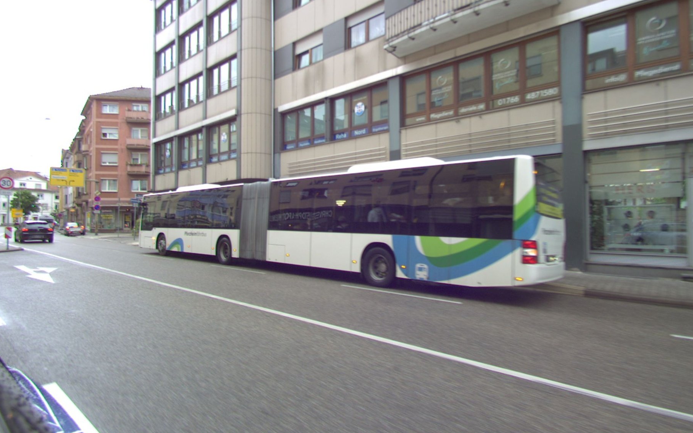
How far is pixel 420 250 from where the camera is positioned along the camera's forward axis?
8.12 metres

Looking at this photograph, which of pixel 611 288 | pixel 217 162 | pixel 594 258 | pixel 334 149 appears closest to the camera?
pixel 611 288

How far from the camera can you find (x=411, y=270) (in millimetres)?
8208

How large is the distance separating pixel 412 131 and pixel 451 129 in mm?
1540

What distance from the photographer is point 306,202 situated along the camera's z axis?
14160 mm

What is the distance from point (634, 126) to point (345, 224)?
7.86 metres

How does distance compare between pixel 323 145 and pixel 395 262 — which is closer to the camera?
pixel 395 262

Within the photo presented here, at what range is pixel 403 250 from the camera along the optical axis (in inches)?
331

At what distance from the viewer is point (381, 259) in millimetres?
9096

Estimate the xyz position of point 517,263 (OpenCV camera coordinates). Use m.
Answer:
(3.04, 0.81, 6.79)

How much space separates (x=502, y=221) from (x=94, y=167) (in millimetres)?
53294

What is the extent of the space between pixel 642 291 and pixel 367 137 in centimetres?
1037

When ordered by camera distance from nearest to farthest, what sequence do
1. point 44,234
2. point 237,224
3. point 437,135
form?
point 237,224 → point 437,135 → point 44,234

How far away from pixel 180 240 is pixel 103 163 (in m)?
40.7

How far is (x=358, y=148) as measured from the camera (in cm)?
1583

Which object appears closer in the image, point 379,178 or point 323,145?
point 379,178

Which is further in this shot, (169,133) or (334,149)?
(169,133)

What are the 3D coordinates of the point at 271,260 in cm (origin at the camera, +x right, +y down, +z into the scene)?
(-227, 128, 1153)

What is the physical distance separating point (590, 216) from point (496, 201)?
4247mm

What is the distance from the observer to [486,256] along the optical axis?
7.17m

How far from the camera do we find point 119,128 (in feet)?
157

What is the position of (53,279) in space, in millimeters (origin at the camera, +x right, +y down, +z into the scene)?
(-7349, 1541, 9593)

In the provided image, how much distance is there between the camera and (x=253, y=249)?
12115mm
